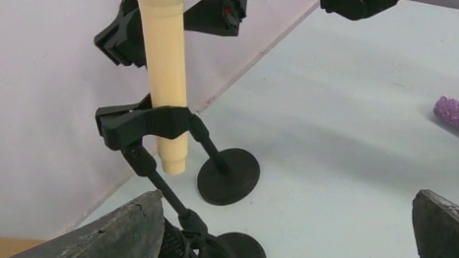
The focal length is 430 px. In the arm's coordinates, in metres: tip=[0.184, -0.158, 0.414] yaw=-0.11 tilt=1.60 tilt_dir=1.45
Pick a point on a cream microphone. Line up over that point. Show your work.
Cream microphone: at (164, 37)
Going straight down, the gripper lands: below the image
Offset right in the image ≈ -0.124 m
Offset up in the image ≈ 0.224 m
Image right, in the arm's axes = (cos(yaw), sin(yaw)) = (cos(-0.11), sin(-0.11)) = (0.994, -0.110)
Image up, in the arm's axes = (-sin(yaw), cos(yaw)) = (0.110, 0.994)
Move = offset right × image right + offset up × image up = -0.124 × (0.994, -0.110) + 0.224 × (0.110, 0.994) = (-0.099, 0.236) m
New position = tip + move = (0.184, -0.158) + (-0.099, 0.236) = (0.085, 0.078) m
Distance to move = √((-0.099)² + 0.236²) = 0.256 m
Lined up to begin with (within 0.02 m)? 0.256 ≥ 0.02, so no
